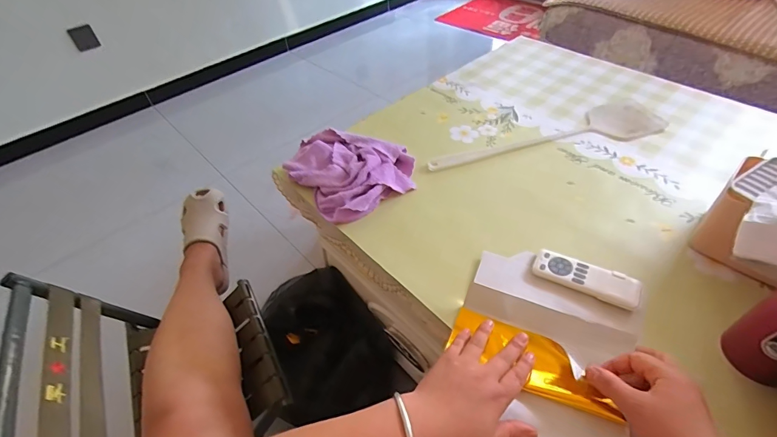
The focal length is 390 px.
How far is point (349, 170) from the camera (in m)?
0.655
